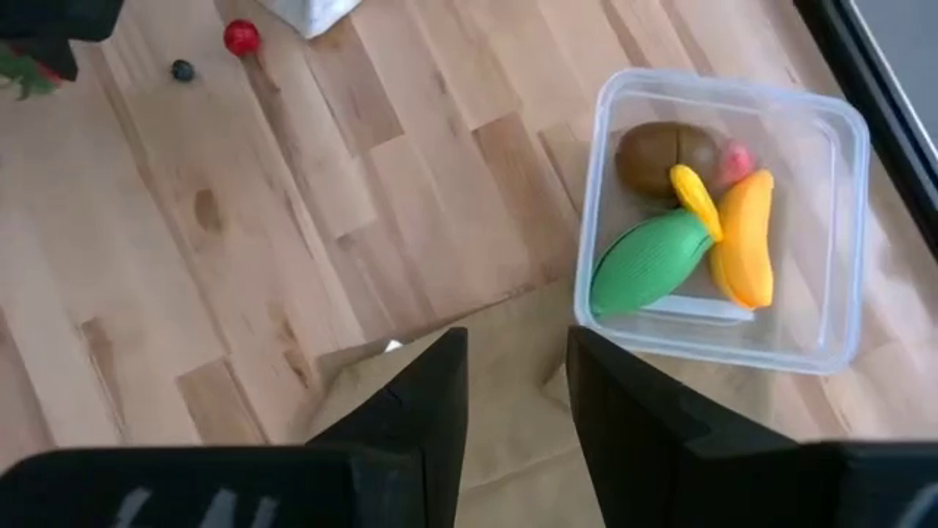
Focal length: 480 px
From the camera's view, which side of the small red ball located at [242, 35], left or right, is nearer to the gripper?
right
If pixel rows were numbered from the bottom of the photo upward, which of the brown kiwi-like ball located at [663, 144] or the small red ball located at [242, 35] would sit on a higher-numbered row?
the small red ball
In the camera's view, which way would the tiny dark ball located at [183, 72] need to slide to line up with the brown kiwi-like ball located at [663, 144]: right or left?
right
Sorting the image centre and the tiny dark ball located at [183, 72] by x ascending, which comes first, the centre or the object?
the object
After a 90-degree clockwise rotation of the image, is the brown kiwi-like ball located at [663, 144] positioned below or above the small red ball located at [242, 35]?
below
